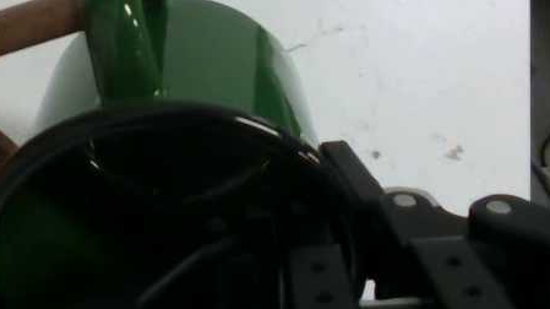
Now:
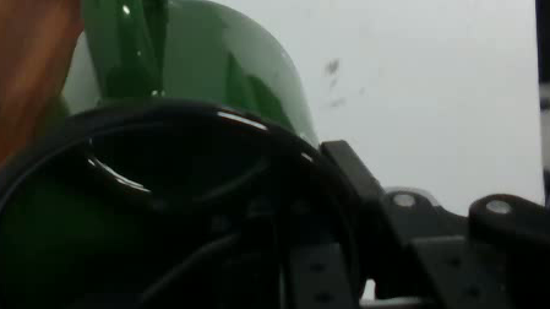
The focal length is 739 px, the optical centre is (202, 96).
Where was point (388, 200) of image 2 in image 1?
on the gripper
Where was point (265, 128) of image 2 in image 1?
moved
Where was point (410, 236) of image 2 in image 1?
on the gripper
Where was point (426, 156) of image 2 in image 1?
out of view
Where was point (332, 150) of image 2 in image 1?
on the gripper
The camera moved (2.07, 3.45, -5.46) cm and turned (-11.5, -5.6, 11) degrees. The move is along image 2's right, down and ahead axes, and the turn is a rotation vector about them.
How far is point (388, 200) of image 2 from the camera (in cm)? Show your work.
In image 1: it moves with the camera, so can't triangulate
Depth: about 15.4 cm
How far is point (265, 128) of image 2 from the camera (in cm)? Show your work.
In image 1: it moved, so can't triangulate
Depth: about 15.1 cm
